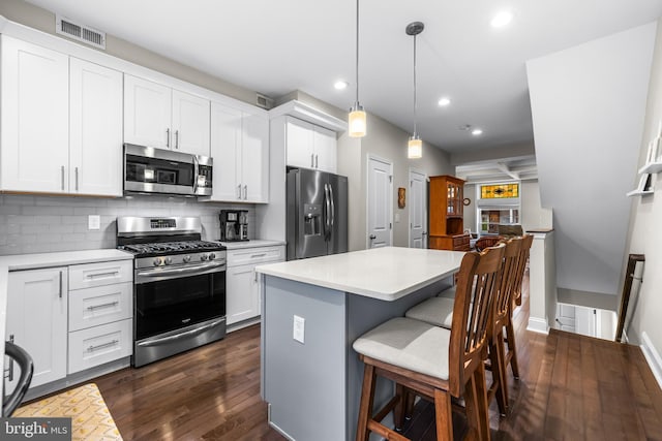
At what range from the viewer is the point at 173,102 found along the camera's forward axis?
9.57ft

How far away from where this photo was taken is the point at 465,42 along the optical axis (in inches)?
107

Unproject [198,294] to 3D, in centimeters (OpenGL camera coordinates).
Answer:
(-123, -69, -279)

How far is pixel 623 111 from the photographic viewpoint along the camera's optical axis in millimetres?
2938

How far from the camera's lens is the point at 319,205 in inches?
146

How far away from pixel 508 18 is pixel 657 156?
1551 millimetres

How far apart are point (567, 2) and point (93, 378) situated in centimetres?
450

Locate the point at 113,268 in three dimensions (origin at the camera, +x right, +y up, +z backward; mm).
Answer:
(-1683, -368, -2338)

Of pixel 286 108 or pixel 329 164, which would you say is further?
pixel 329 164

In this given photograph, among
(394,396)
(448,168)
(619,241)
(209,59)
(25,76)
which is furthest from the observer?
(448,168)

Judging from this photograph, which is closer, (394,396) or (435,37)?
(394,396)

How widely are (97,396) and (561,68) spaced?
15.5 ft

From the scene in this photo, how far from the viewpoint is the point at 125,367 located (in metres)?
2.46

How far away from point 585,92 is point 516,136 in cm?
285

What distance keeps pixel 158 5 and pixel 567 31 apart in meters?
3.31

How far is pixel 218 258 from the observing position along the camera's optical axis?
294 cm

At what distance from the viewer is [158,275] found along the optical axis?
2.52 metres

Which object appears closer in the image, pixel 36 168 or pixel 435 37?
pixel 36 168

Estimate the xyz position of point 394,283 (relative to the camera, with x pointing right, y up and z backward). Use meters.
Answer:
(0.29, -0.28, -1.36)

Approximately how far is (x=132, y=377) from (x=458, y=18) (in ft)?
12.4

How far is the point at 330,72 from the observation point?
129 inches

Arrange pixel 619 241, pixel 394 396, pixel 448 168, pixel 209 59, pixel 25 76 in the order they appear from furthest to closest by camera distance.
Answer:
pixel 448 168, pixel 619 241, pixel 209 59, pixel 25 76, pixel 394 396

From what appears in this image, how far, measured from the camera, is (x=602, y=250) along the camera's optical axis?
411cm
